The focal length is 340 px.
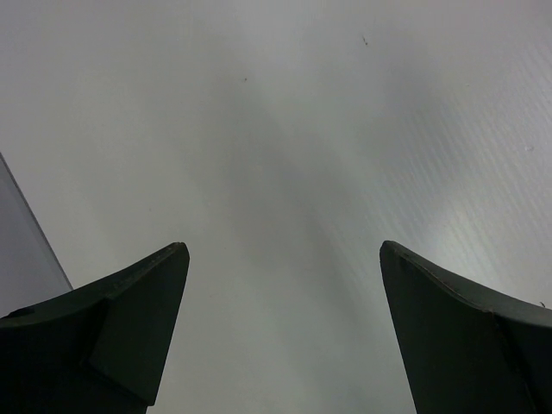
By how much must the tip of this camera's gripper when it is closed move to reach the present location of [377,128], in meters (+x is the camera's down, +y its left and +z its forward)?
(-0.070, -0.061, 0.066)

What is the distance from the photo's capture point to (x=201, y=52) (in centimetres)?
24.8

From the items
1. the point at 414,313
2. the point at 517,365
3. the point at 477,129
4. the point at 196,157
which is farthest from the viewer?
the point at 196,157

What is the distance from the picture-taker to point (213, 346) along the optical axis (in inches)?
11.46

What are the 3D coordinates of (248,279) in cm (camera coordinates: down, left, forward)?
(5.7, 2.5, 26.7)

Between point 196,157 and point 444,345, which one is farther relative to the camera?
point 196,157

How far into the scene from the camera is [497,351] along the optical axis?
0.220 ft

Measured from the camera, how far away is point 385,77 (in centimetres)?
20.8

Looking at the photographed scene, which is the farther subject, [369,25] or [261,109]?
[261,109]

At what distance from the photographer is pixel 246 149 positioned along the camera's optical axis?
0.249 meters

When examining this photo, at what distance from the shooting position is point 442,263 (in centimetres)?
21.6

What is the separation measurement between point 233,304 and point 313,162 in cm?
13.4

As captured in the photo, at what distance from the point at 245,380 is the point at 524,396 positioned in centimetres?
26.0

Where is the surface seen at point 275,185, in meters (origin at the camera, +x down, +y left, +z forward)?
(-0.016, 0.004, 0.246)

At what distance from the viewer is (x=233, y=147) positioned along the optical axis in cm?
25.2

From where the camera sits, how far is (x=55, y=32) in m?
0.291

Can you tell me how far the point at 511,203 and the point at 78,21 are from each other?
1.163ft

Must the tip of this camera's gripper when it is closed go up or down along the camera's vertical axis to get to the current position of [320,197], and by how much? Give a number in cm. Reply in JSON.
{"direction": "up", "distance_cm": 2.6}

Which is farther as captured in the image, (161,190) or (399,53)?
(161,190)

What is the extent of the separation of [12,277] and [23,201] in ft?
0.279

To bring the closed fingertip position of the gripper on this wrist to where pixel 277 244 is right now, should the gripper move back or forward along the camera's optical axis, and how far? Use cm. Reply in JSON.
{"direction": "forward", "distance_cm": 10.4}

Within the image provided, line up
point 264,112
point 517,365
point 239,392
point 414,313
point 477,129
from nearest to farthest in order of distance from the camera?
point 517,365 → point 414,313 → point 477,129 → point 264,112 → point 239,392

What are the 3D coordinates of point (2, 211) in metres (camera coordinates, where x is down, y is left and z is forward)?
(0.005, 0.319, 0.382)

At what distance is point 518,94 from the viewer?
0.612ft

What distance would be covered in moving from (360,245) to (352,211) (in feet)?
0.079

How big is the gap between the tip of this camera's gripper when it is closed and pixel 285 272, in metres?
0.110

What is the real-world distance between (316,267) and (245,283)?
61 millimetres
